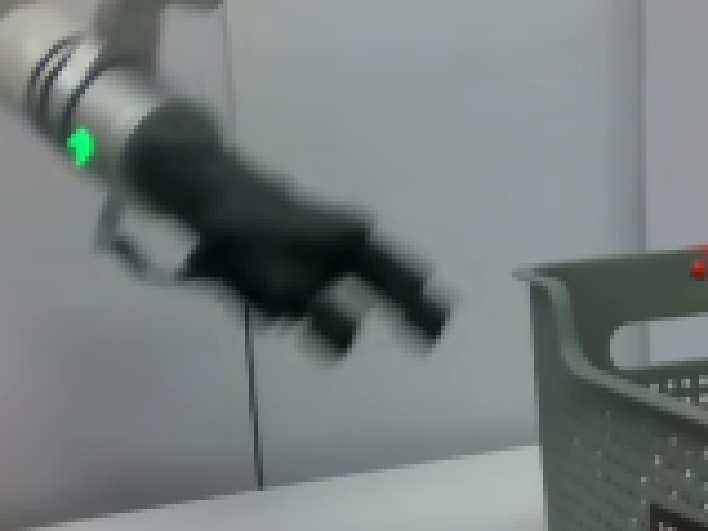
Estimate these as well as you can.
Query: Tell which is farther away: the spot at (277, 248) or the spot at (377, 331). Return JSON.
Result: {"answer": "spot at (377, 331)"}
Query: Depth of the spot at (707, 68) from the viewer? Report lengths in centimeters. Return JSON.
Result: {"answer_cm": 83.6}
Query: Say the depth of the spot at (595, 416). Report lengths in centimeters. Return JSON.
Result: {"answer_cm": 47.1}
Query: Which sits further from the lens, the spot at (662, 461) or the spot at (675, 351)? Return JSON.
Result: {"answer": "spot at (675, 351)"}
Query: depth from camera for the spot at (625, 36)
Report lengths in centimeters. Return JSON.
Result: {"answer_cm": 92.5}
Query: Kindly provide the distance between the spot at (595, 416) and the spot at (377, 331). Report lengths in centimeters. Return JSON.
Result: {"answer_cm": 45.8}
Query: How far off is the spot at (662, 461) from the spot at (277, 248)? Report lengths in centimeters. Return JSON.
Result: {"answer_cm": 19.7}
